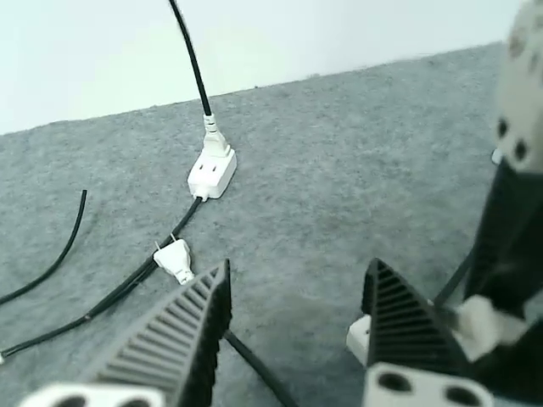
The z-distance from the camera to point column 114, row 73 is 16.1 inches.
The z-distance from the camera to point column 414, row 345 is 3.4 inches.
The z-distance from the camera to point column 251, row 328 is 9.3 inches.
